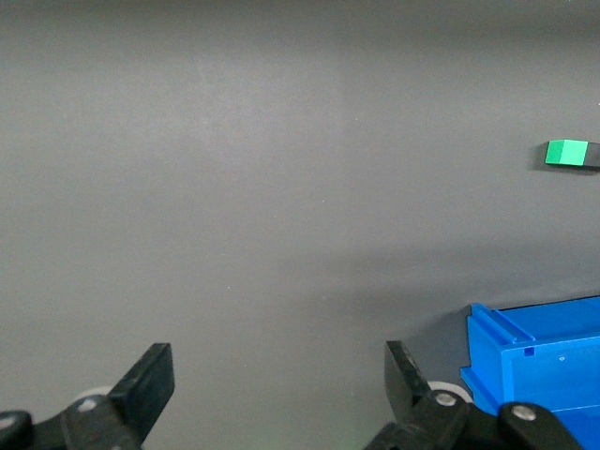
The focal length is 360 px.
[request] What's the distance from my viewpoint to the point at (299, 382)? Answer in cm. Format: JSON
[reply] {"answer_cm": 63.4}
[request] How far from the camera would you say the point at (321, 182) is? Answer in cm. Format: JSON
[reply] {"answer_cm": 57.2}
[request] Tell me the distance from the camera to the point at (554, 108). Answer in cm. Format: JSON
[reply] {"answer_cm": 55.0}
